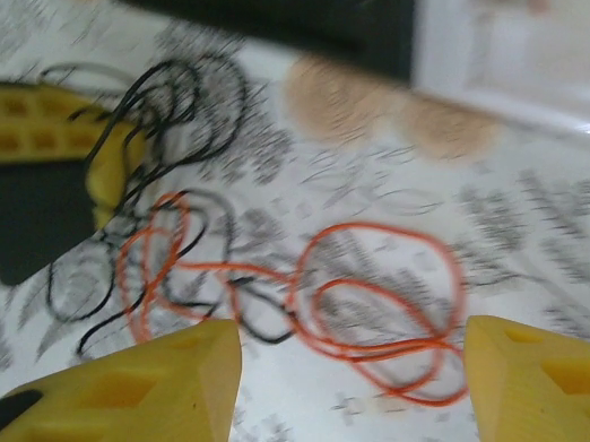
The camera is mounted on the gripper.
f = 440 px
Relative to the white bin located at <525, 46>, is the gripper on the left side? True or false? true
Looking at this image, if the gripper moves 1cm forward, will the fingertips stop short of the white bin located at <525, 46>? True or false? true
